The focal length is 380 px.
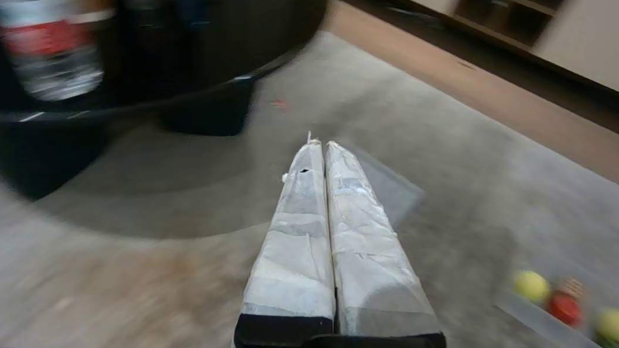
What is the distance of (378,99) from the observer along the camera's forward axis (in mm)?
1292

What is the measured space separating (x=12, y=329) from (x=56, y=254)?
151mm

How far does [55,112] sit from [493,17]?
1.594 m

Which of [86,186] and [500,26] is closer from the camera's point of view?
[86,186]

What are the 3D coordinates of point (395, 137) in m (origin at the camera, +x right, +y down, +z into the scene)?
(0.258, -0.112, 1.170)

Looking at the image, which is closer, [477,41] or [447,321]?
[447,321]

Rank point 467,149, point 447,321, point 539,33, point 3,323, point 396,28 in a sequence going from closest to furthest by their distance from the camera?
point 3,323 → point 447,321 → point 467,149 → point 539,33 → point 396,28

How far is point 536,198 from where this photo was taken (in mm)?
1095

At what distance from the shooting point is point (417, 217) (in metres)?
0.968

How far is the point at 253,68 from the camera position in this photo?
52.9 centimetres

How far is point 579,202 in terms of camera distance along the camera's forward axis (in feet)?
3.663

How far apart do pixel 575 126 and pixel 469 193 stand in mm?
654

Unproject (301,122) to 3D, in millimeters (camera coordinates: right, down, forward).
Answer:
(-28, -154, 1141)

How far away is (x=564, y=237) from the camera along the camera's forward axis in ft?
3.327

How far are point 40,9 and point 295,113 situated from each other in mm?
843

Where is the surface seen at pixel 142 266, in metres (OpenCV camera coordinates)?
(-0.342, 0.189, 0.748)

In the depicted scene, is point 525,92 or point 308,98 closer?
point 308,98

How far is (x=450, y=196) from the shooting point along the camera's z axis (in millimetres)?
1037

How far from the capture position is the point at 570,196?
1125 millimetres

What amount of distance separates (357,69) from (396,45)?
304mm

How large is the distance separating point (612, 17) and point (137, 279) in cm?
161.0

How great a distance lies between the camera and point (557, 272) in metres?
0.921

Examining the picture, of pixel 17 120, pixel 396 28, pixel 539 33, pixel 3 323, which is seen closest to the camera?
pixel 17 120
